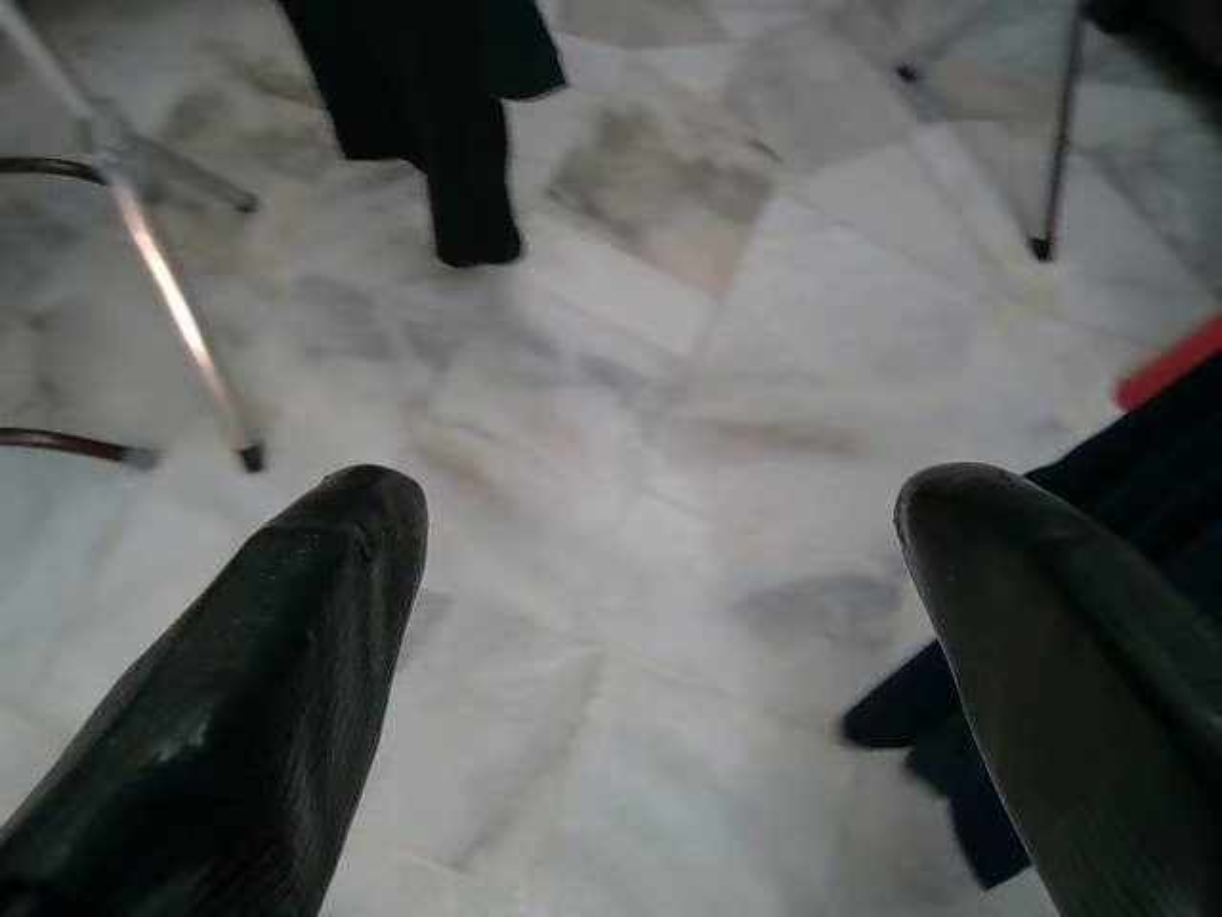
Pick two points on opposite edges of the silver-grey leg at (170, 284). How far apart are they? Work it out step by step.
True span ≈ 34.3 cm
Edge pixels: (116, 170), (259, 468)
Apparent span = √((259 − 116)² + (468 − 170)²) = 331 px
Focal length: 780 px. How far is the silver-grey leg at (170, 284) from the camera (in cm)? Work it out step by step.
Depth = focal length × true span ÷ apparent span = 780 × 34.3 ÷ 331 = 80.8 cm
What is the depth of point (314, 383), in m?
0.982
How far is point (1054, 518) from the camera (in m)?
0.076
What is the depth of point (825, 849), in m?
0.771
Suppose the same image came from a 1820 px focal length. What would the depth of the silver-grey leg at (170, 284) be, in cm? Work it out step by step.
Depth = focal length × true span ÷ apparent span = 1820 × 34.3 ÷ 331 = 188.6 cm
